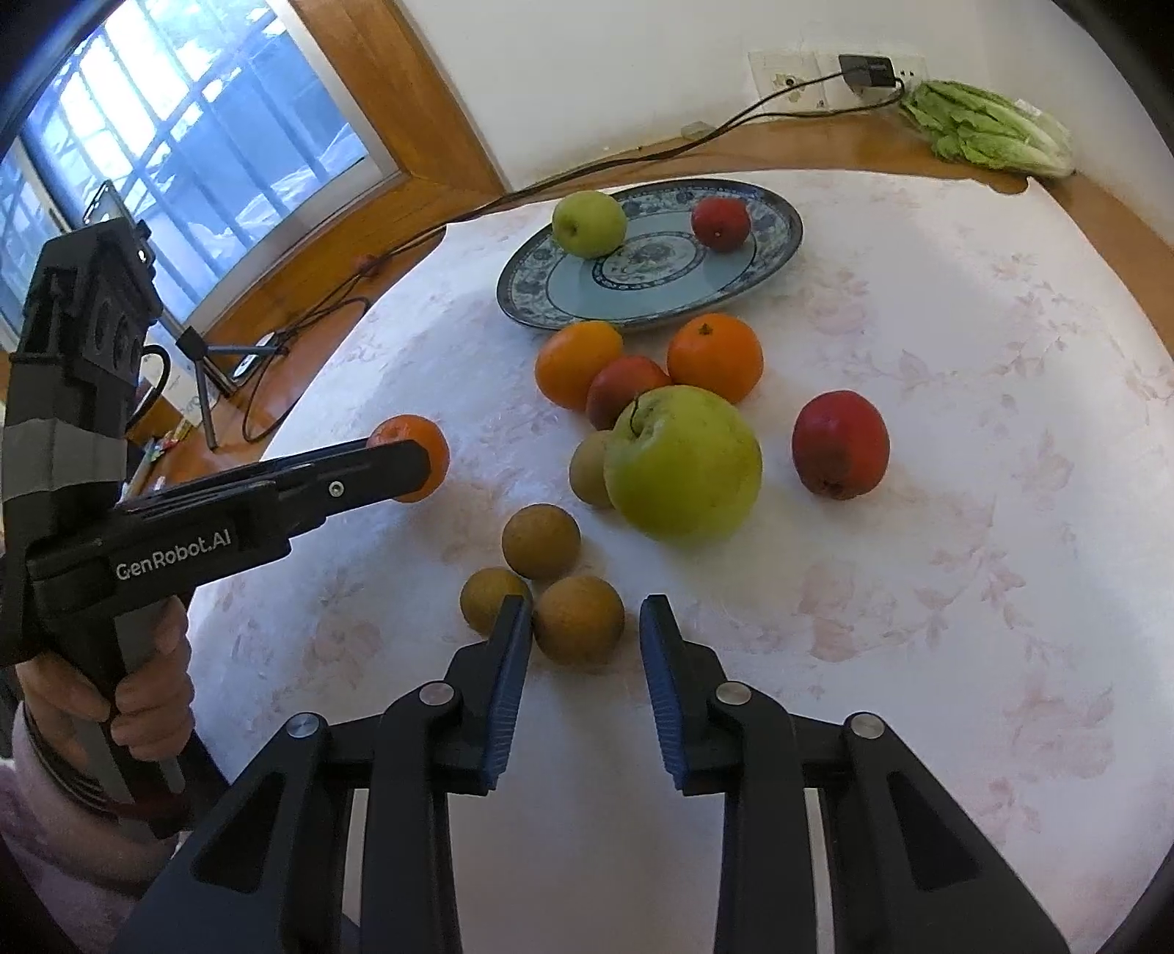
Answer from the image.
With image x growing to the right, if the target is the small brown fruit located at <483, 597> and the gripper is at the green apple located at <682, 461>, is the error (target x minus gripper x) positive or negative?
Negative
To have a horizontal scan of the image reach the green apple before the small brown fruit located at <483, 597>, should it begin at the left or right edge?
Right
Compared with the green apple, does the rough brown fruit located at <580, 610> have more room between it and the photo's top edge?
Yes
